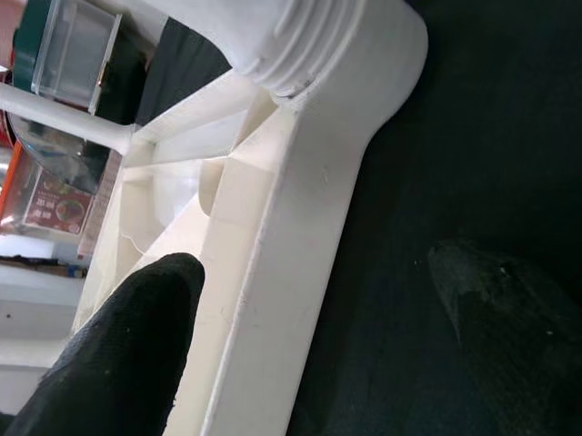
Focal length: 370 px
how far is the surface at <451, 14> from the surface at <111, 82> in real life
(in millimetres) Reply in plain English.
Close to 978 mm.

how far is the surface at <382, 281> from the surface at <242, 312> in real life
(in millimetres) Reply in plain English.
Close to 52 mm.

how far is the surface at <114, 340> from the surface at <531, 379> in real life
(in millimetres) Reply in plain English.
Close to 70 mm.

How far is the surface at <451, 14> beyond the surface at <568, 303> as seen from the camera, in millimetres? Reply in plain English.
Roughly 74 mm farther from the camera.

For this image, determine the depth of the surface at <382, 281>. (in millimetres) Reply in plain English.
Close to 139 mm.

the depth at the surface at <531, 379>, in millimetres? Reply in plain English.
Close to 63 mm.

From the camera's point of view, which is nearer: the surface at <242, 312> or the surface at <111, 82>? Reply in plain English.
The surface at <242, 312> is the nearer one.

